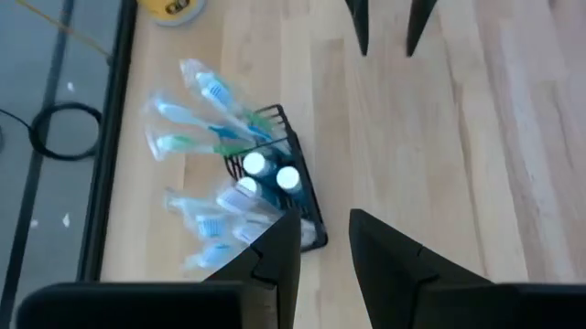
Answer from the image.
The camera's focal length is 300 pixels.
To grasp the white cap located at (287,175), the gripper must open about 2.3 centimetres.
